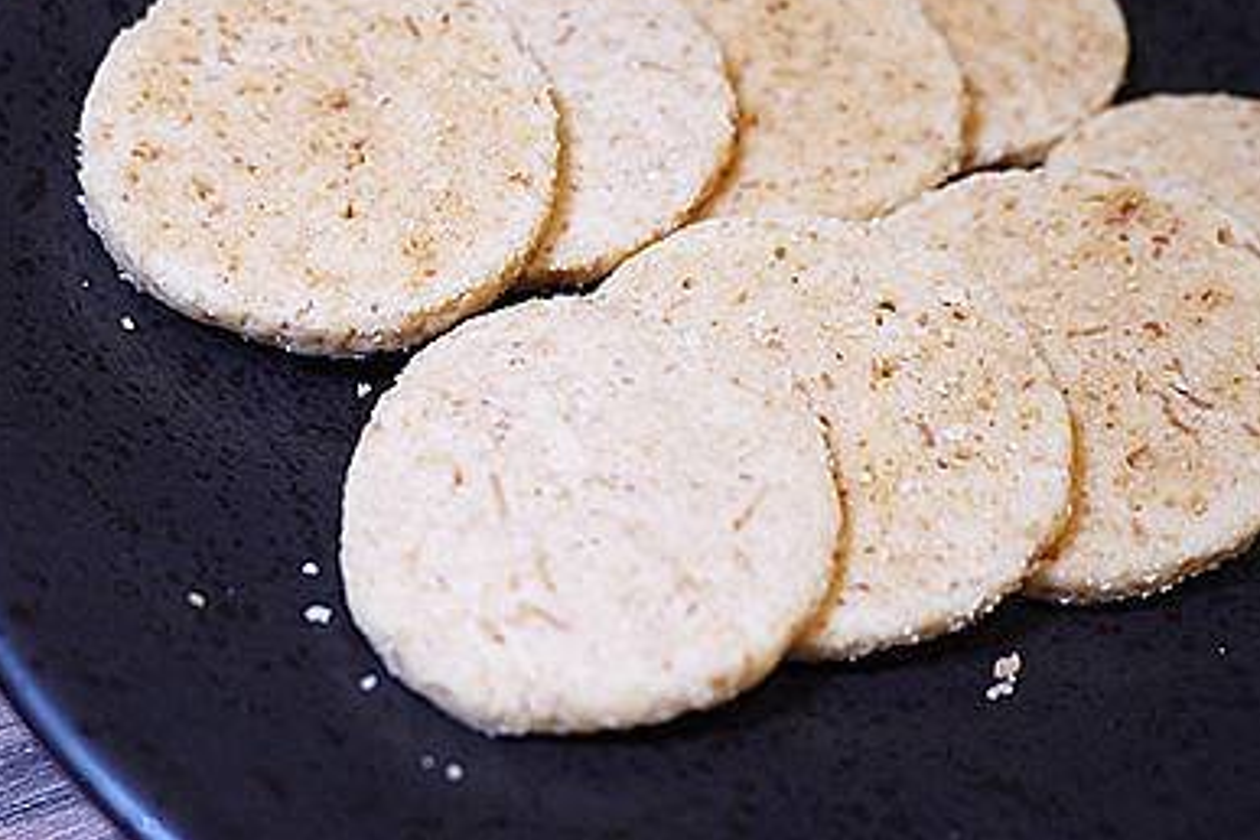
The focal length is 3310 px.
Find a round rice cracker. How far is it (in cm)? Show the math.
Location: (584, 522)
Opposite edges: (343, 529), (838, 509)
Size in pixels = sqrt((838 - 343)**2 + (529 - 509)**2) = 495 px
Real size ~ 5.5 cm
Distance = focal length * real size / size in pixels = 3310 * 5.5 / 495 = 36.8 cm
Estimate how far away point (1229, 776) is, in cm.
36.4
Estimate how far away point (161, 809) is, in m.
0.347
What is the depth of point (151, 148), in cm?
40.3
